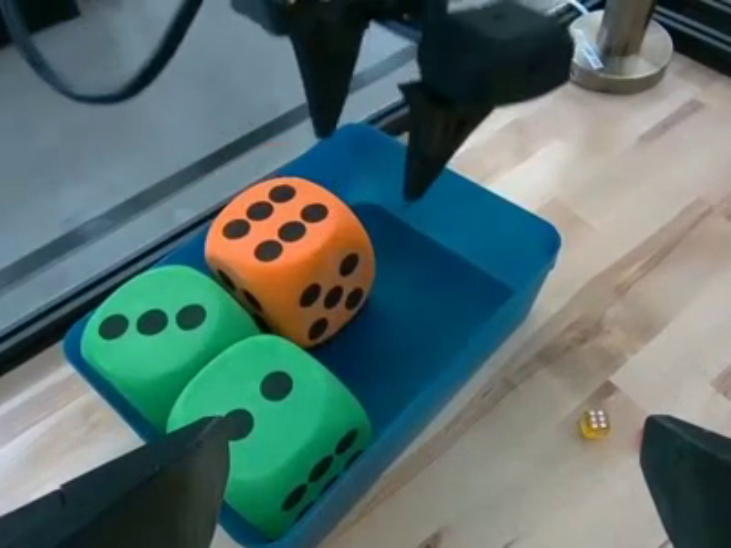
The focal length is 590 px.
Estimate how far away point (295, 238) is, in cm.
34.5
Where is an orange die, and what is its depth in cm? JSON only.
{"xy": [293, 258], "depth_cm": 33.7}
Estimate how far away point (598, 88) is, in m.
0.53
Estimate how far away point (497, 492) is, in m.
0.34
